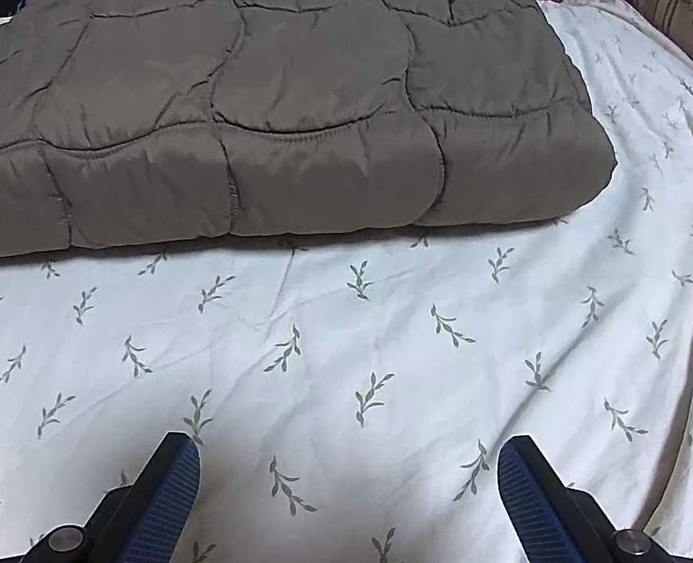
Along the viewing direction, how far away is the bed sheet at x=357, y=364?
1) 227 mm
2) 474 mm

1

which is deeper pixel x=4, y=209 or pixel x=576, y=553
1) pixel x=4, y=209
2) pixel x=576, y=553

1

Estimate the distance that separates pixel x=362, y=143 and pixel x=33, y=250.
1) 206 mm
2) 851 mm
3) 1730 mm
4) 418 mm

1

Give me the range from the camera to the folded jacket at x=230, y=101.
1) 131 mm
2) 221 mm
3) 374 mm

2

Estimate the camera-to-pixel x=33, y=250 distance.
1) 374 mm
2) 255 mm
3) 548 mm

2

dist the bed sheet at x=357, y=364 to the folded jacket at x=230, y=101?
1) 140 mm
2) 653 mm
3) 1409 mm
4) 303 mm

1

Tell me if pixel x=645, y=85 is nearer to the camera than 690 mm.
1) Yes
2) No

1

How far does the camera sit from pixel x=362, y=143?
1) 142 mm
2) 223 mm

2

